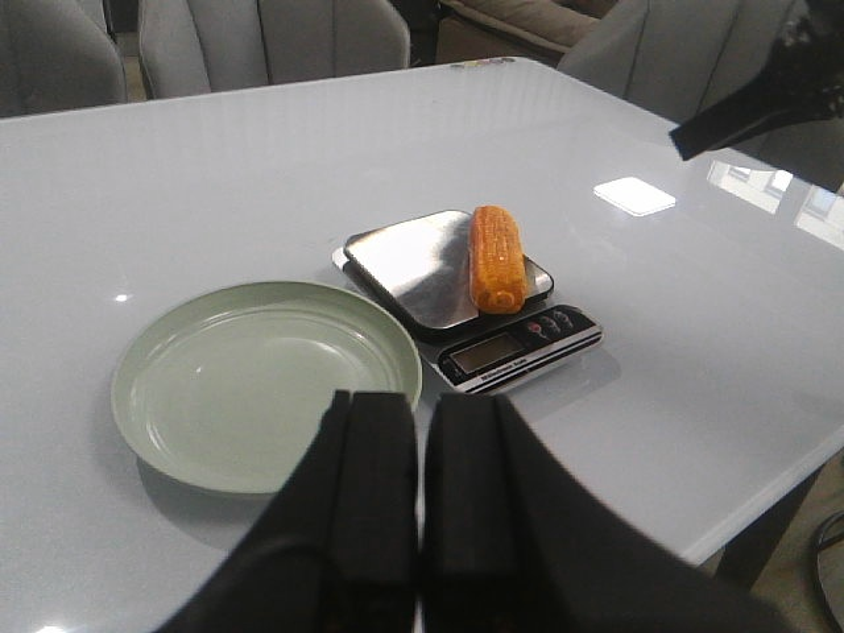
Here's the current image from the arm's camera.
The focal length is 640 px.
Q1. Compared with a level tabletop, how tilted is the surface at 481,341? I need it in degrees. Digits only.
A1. 2

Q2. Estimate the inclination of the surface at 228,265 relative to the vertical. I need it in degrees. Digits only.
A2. 90

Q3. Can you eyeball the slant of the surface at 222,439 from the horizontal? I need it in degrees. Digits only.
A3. 2

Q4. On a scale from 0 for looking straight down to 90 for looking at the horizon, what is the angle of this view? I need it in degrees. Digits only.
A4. 51

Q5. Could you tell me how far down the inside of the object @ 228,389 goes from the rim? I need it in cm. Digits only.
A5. 2.1

